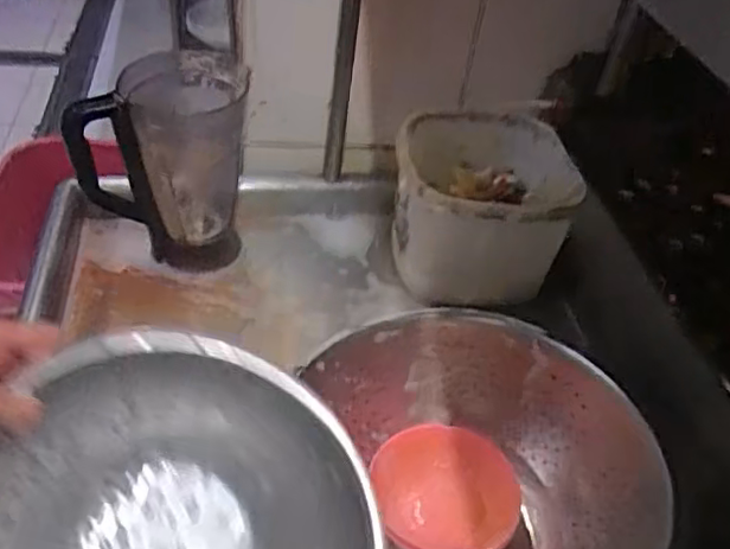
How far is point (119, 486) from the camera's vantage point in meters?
0.50

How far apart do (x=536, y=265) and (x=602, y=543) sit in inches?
13.61

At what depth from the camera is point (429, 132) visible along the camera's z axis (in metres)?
1.02

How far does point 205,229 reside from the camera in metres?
0.95

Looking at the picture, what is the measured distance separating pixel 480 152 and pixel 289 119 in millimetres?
272

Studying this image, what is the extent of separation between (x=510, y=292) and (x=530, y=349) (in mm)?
215

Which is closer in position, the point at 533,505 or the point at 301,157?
the point at 533,505

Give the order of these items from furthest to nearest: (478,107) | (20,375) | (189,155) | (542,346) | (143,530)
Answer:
(478,107) > (189,155) > (542,346) > (143,530) > (20,375)

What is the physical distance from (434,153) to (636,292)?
1.089 feet

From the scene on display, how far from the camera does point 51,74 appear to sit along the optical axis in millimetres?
2661

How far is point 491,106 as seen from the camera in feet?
3.25

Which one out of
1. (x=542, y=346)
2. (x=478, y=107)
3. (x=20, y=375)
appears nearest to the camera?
(x=20, y=375)

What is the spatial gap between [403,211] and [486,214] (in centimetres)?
12.3

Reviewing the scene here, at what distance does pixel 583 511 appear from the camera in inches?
27.22

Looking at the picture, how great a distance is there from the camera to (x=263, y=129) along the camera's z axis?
3.466 feet

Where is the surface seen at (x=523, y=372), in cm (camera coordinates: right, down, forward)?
(15.4, 9.6, 73.0)

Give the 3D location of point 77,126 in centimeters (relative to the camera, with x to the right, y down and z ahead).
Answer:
(-31.5, -16.2, 78.9)

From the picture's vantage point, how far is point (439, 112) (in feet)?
3.28

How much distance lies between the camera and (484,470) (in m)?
0.72

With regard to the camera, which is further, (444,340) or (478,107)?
(478,107)

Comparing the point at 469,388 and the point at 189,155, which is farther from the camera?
the point at 189,155

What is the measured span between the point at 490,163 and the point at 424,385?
1.261 ft

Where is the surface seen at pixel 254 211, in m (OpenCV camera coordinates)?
(-0.159, -0.090, 1.047)
